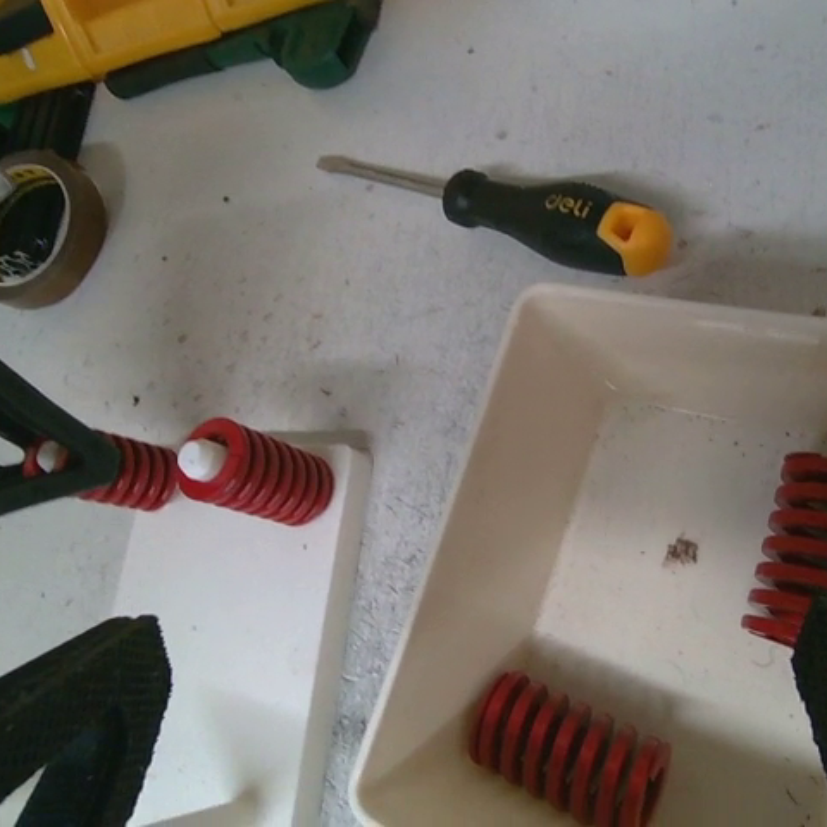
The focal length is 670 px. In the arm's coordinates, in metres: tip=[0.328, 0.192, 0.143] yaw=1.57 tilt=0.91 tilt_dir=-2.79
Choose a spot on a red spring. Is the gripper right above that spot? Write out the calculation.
Red spring: pixel (560, 750)
Going straight down, the gripper lands at: (647, 656)
Gap right in the picture ≈ -0.022 m
Gap up in the picture ≈ -0.024 m
Picture right, in the arm's axes = (cos(yaw), sin(yaw)) = (cos(1.57), sin(1.57)) = (0.001, 1.000)
Picture up, in the arm's axes = (-sin(yaw), cos(yaw)) = (-1.000, 0.001)
Move = gap right × picture right + gap up × picture up = -0.022 × (0.001, 1.000) + (-0.024) × (-1.000, 0.001) = (0.024, -0.022) m
Goal = tip + move = (0.328, 0.192) + (0.024, -0.022) = (0.352, 0.170) m
Length of the move = √(0.024² + (-0.022)²) = 0.033 m
Lined up (within 0.02 m)? 0.033 ≥ 0.02, so no
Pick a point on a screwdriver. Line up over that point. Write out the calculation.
Screwdriver: pixel (579, 224)
Going straight down, the gripper lands at: (647, 656)
Gap right in the picture ≈ -0.004 m
Gap up in the picture ≈ 0.141 m
Picture right, in the arm's axes = (cos(yaw), sin(yaw)) = (cos(1.57), sin(1.57)) = (0.001, 1.000)
Picture up, in the arm's axes = (-sin(yaw), cos(yaw)) = (-1.000, 0.001)
Move = gap right × picture right + gap up × picture up = -0.004 × (0.001, 1.000) + 0.141 × (-1.000, 0.001) = (-0.141, -0.004) m
Goal = tip + move = (0.328, 0.192) + (-0.141, -0.004) = (0.187, 0.188) m
Length of the move = √((-0.141)² + (-0.004)²) = 0.141 m
Lined up to begin with (within 0.02 m)? 0.141 ≥ 0.02, so no
